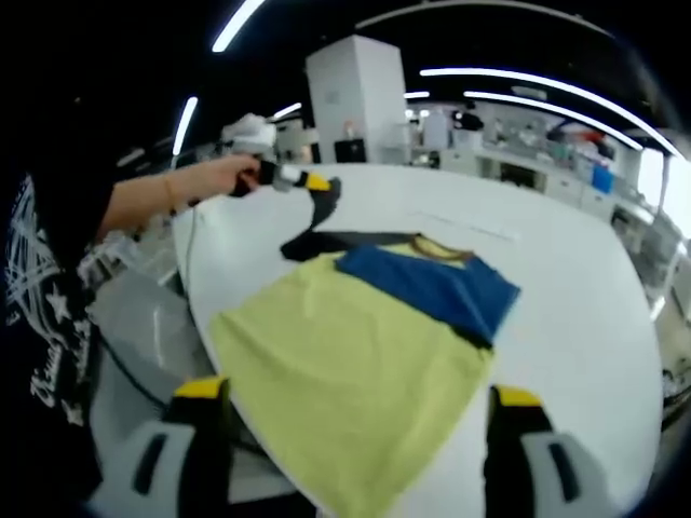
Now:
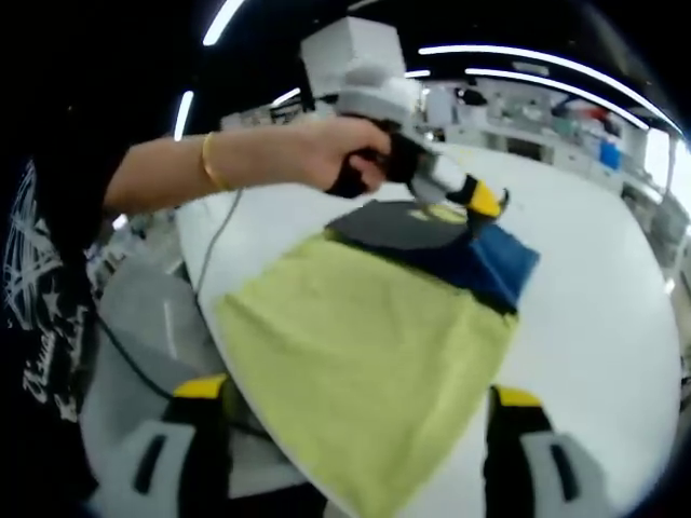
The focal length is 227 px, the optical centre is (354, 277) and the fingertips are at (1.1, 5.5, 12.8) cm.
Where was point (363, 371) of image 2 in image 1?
[347, 393]
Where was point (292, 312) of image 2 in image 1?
[283, 334]
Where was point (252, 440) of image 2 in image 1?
[245, 453]
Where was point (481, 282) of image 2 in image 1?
[459, 316]
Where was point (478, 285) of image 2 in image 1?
[457, 319]
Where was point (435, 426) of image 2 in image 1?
[413, 445]
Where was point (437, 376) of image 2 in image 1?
[416, 400]
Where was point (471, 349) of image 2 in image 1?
[448, 378]
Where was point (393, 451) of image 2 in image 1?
[374, 465]
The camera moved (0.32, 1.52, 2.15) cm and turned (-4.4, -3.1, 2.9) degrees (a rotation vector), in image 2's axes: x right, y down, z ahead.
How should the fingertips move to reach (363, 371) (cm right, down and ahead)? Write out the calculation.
Match in image 1: (347, 393)
Lens distortion: small
Without the rotation = (347, 393) rotated by (4.4, 3.1, -2.9) degrees = (365, 372)
Shift in x = 365 - 363 = 2 px, too small to triangulate
Depth by eye: about 20.3 cm
Right of the camera: about 0.8 cm
Down from the camera: about 8.9 cm
Offset = (right, down, depth) - fingertips = (0.8, 8.9, 20.3) - (1.1, 5.5, 12.8) = (-0.3, 3.4, 7.5) cm
If I closed now, would that point be between the fingertips? no
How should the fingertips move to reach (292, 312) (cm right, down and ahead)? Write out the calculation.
Match in image 1: (283, 334)
Lens distortion: small
Without the rotation = (283, 334) rotated by (4.4, 3.1, -2.9) degrees = (300, 318)
Shift in x = 300 - 292 = 8 px, too small to triangulate
Depth by eye: about 27.9 cm
Right of the camera: about -7.9 cm
Down from the camera: about 4.4 cm
Offset = (right, down, depth) - fingertips = (-7.9, 4.4, 27.9) - (1.1, 5.5, 12.8) = (-9.0, -1.1, 15.1) cm
If I closed now, would that point be between the fingertips? no
